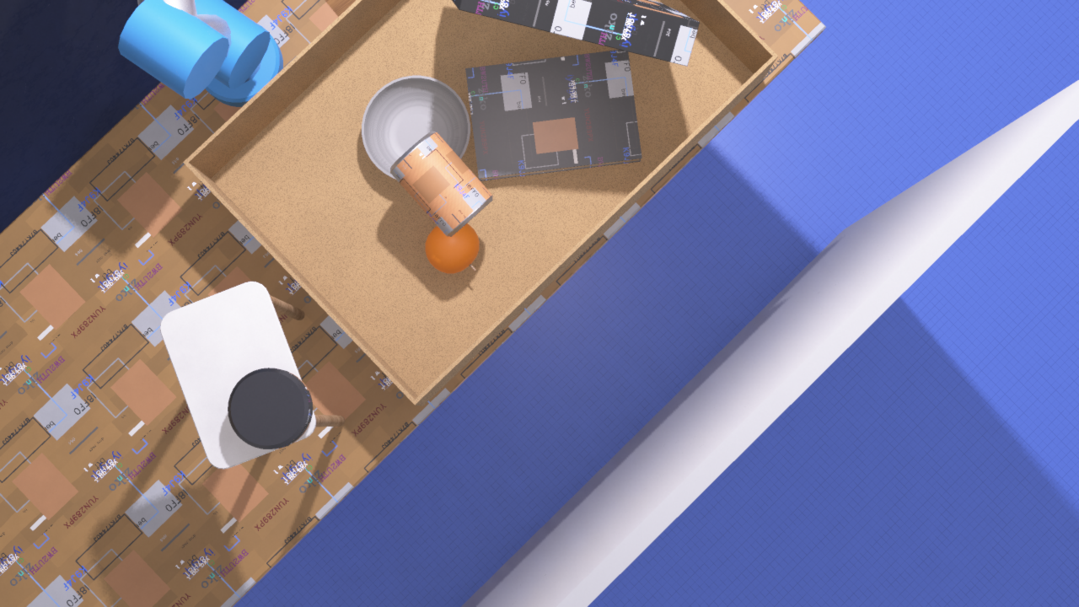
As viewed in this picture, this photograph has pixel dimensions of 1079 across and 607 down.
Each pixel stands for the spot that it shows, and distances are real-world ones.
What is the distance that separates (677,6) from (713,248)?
79.8 cm

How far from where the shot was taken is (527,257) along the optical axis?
1846mm

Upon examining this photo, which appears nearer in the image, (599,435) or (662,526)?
(662,526)

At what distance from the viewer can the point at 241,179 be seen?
185.5 centimetres

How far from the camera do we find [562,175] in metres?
1.855

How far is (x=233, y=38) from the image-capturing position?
5.568ft

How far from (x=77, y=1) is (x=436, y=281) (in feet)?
2.306

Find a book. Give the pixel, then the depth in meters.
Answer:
(553, 115), 1.838 meters

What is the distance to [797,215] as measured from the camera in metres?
2.611

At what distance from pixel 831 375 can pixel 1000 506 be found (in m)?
0.372

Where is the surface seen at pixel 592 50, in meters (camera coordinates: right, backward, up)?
(0.067, -1.868, 0.324)

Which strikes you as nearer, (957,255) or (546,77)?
(546,77)

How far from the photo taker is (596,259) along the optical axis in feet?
8.548

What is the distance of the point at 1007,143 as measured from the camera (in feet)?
4.968

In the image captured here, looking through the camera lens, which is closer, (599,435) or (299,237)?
(299,237)

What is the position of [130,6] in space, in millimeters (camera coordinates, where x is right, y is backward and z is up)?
(-623, -2224, 452)

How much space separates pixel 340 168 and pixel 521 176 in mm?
229

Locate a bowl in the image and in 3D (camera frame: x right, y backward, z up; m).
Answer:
(412, 119), at (-0.161, -1.857, 0.234)

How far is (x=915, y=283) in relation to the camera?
260.1 cm
